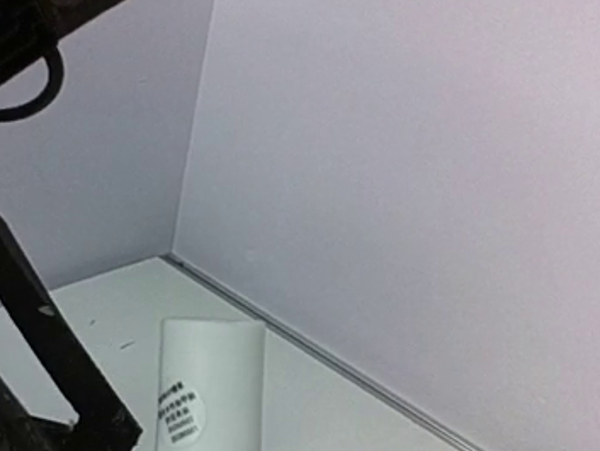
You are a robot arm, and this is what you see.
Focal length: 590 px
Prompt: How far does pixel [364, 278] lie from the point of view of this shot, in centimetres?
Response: 76.6

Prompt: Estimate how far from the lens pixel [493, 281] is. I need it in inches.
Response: 26.2

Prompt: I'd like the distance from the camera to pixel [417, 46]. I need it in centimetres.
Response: 67.1

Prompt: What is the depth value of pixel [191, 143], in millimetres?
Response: 906

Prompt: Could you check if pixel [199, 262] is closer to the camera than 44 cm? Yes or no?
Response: No.

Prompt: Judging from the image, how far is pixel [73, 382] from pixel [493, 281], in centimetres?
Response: 60.3

